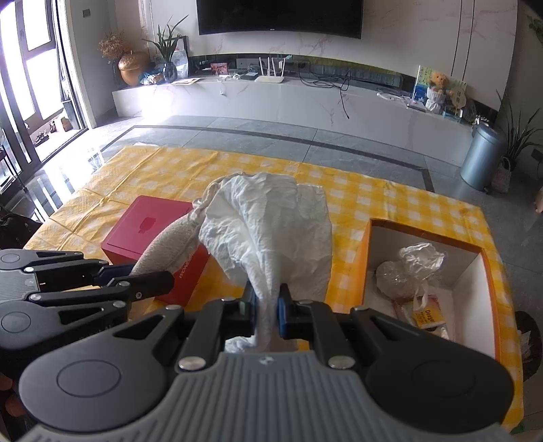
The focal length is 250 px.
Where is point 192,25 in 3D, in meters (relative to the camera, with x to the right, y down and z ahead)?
(-0.617, -1.683, 1.518)

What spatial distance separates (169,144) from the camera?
1.62m

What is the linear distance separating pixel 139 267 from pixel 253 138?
1.59 metres

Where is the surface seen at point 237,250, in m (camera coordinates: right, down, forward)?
(-0.015, 0.010, 0.128)

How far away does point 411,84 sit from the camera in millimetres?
1405

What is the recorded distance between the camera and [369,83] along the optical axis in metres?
1.53

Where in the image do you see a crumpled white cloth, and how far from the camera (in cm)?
(272, 231), 12.2 cm

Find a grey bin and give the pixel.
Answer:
(482,156)

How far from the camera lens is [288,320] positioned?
90mm

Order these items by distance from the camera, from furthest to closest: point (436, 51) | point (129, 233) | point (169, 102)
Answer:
point (169, 102) → point (436, 51) → point (129, 233)

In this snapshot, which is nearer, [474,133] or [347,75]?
[474,133]

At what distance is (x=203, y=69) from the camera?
1861 mm

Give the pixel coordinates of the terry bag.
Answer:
(170, 241)

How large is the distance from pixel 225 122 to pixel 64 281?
1.90 m

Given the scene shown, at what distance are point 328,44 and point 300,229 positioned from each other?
1.88 m

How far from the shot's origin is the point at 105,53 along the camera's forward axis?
61.82 inches

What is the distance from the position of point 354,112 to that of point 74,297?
5.818 ft

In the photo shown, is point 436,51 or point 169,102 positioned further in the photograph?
point 169,102

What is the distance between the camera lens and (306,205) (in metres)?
0.14

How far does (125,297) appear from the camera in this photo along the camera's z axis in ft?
0.42
